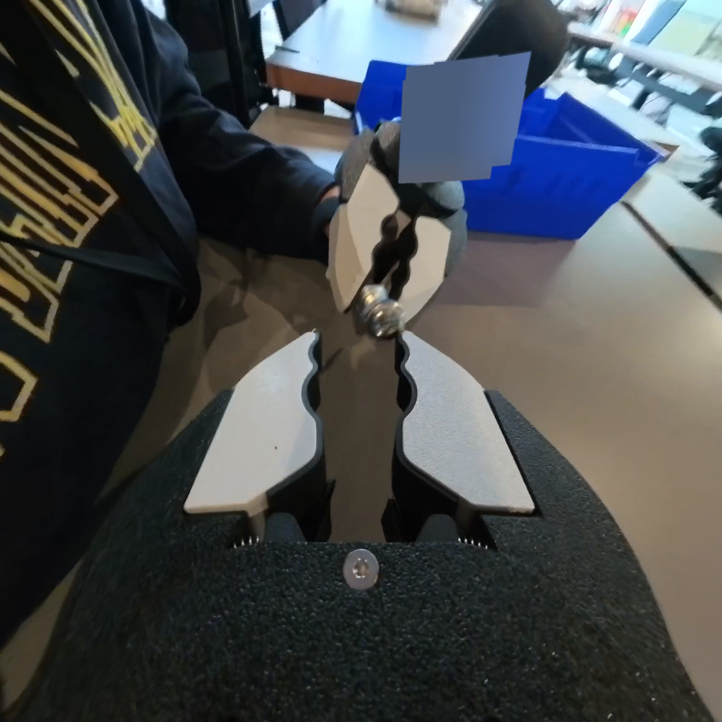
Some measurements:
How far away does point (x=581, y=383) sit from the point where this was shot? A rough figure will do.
25 cm
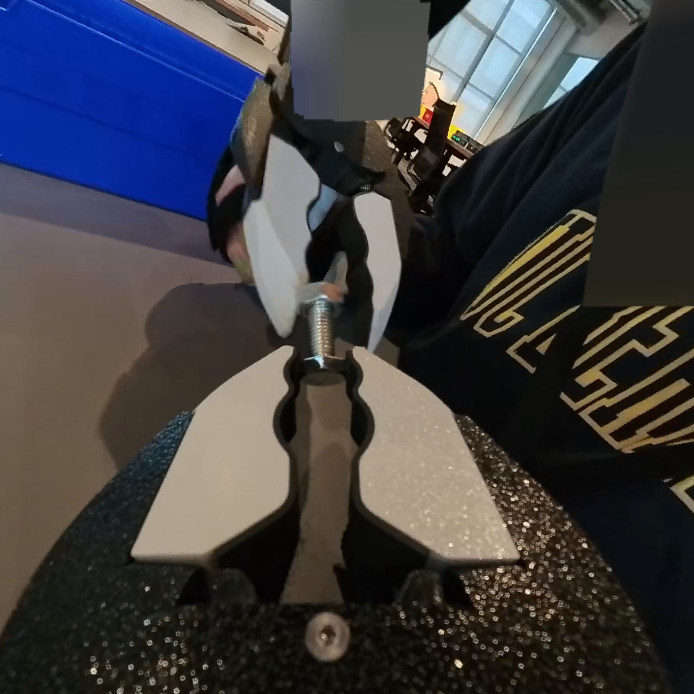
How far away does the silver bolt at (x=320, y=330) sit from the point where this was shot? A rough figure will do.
13 cm
